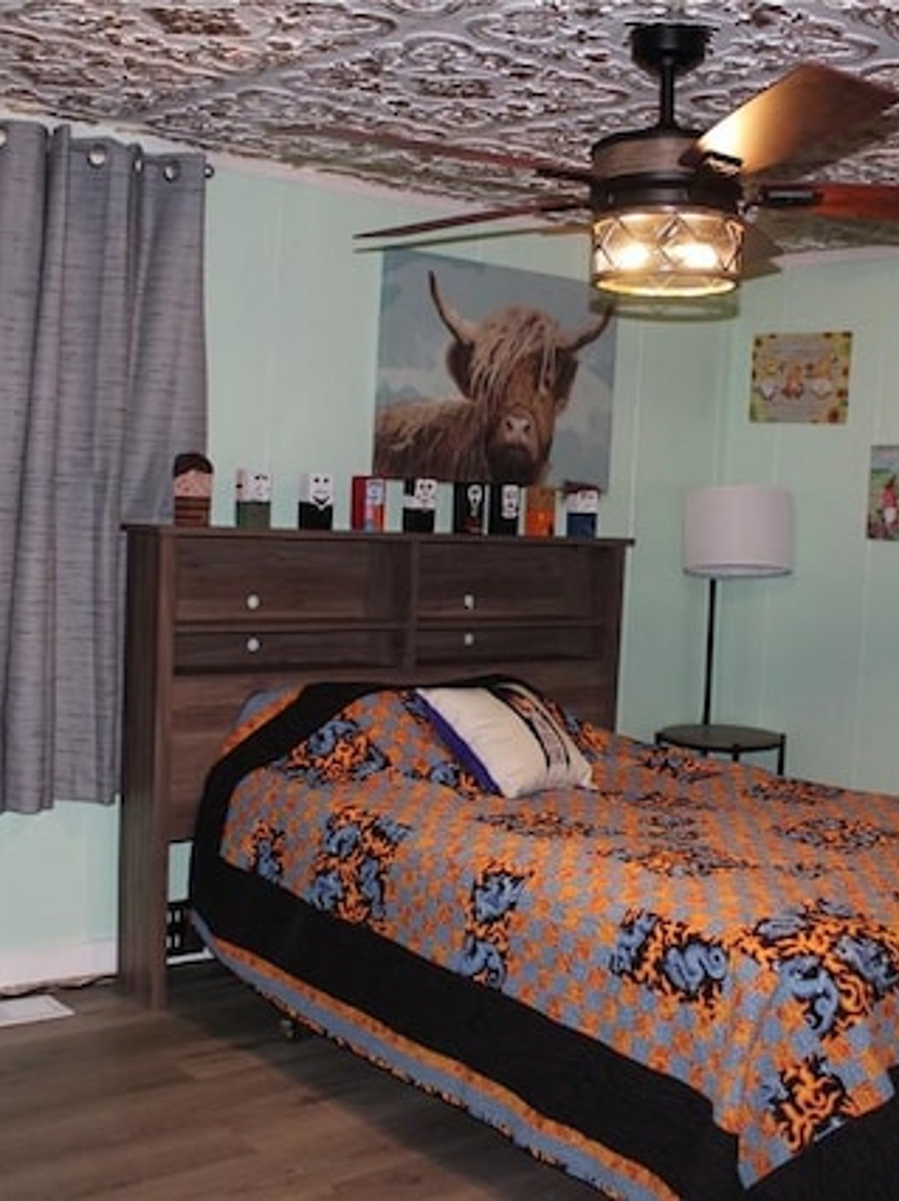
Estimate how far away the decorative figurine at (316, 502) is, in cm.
443.0
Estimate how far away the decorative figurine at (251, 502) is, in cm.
429.3
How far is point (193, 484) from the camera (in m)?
4.102
